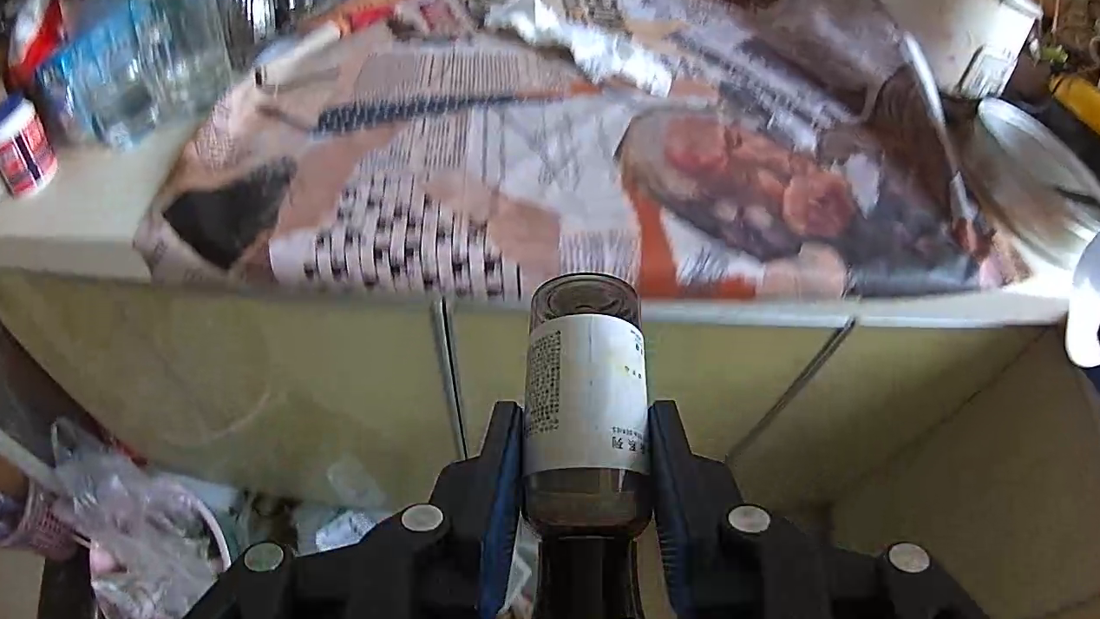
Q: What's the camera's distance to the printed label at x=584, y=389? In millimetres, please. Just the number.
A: 101
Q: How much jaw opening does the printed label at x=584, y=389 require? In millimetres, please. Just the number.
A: 24
